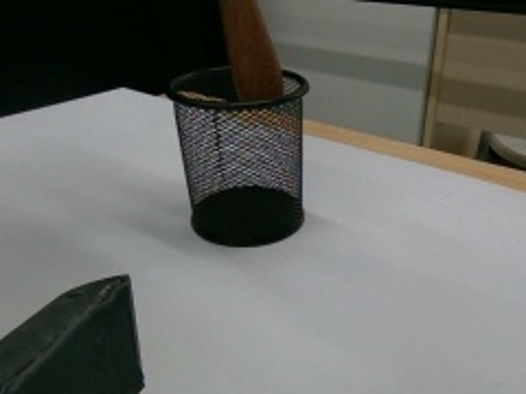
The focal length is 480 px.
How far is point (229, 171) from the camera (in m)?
0.29
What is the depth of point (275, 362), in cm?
23.7
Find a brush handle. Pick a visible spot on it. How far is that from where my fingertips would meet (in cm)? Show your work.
Where the fingertips would meet: at (354, 289), depth ≈ 11.2 cm
Brush handle: at (250, 51), depth ≈ 28.8 cm
Ahead = object depth − fingertip depth = 28.8 − 11.2 = 17.6 cm
Right of the fingertips ≈ -4.9 cm
Down from the fingertips ≈ -13.4 cm
Straight-line distance = √(ahead² + right² + down²) = √(17.6² + (-4.9)² + (-13.4)²) = 22.7 cm
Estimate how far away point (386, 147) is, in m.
0.53
